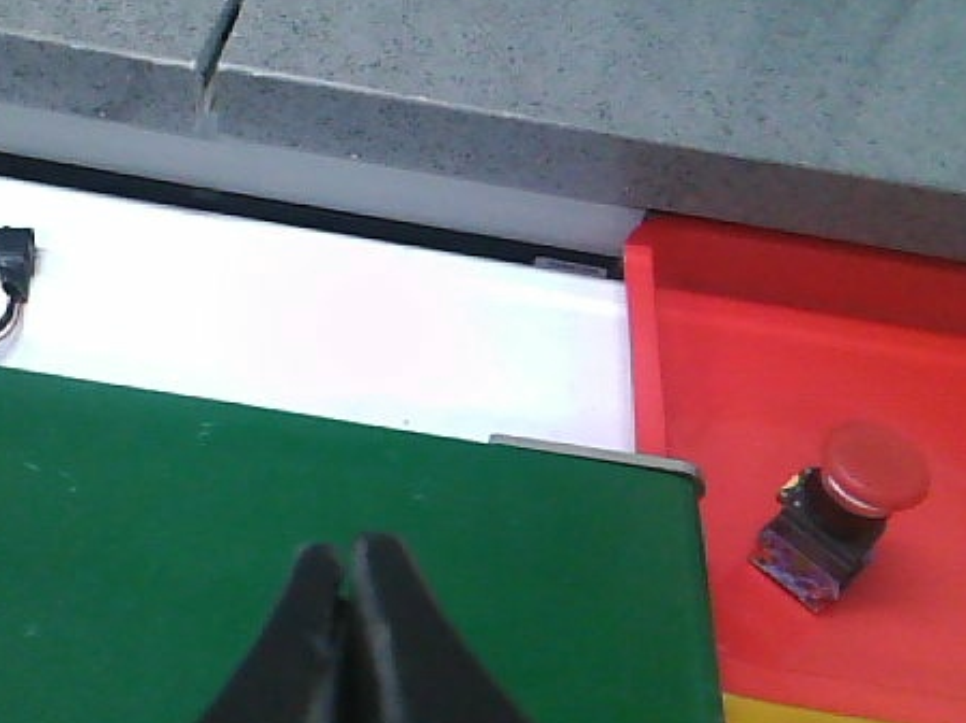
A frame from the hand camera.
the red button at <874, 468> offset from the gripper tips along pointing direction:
9.7 inches.
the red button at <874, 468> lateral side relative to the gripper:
Right.
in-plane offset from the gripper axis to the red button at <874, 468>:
7.3 inches right / 4.3 inches down.
